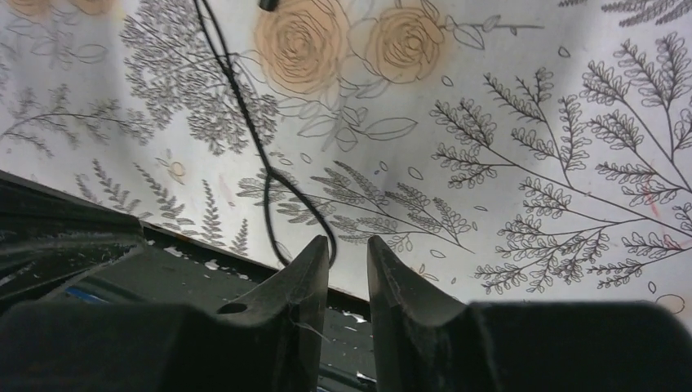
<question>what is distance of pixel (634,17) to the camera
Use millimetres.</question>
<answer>Somewhere near 106 mm.</answer>
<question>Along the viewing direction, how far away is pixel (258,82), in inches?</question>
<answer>Roughly 5.9 in.</answer>
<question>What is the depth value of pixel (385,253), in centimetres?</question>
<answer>Looks like 11.8 cm.</answer>
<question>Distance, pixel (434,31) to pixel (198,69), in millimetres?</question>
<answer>Best guess: 102 mm.</answer>
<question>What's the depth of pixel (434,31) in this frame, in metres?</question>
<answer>Approximately 0.124 m.</answer>
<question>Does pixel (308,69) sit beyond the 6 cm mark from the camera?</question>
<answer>yes</answer>
